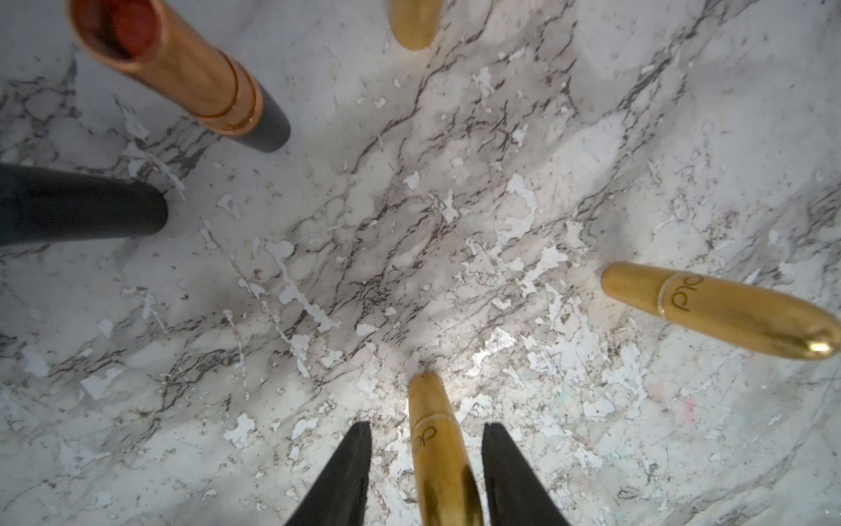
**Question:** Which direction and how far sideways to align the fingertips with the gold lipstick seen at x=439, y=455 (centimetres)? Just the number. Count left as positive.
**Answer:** -0.5

